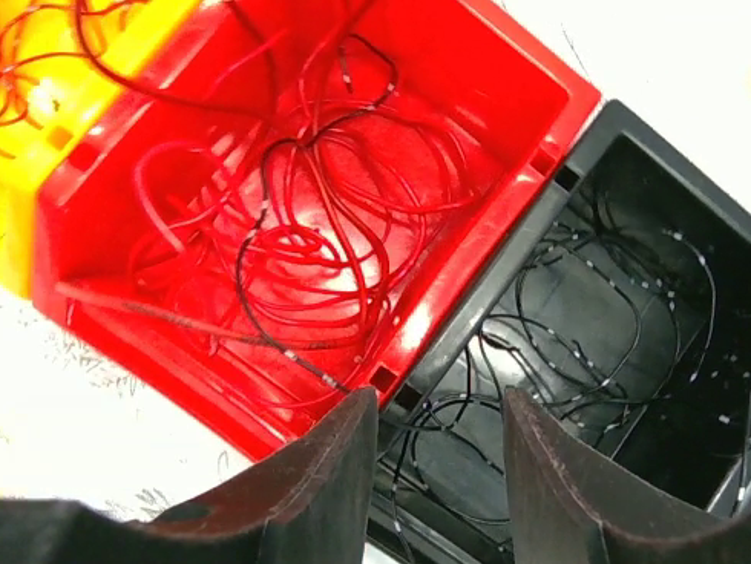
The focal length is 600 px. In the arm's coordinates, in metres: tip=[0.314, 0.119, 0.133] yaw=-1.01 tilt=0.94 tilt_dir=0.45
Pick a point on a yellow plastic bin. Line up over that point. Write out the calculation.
Yellow plastic bin: at (3, 147)
Going straight down, the gripper lands at: (422, 391)
Error right in the picture ≈ -0.159 m
Error up in the picture ≈ 0.093 m
Picture right, in the arm's axes = (cos(yaw), sin(yaw)) = (cos(-1.01), sin(-1.01)) = (0.532, -0.847)
Picture up, in the arm's axes = (-sin(yaw), cos(yaw)) = (0.847, 0.532)
Move = error right · picture right + error up · picture up = -0.159 · (0.532, -0.847) + 0.093 · (0.847, 0.532) = (-0.006, 0.184) m
Target = tip + move = (0.314, 0.119) + (-0.006, 0.184) = (0.308, 0.303) m
Length of the move = √((-0.006)² + 0.184²) = 0.184 m
Lined up to begin with (within 0.02 m)? 0.184 ≥ 0.02, so no
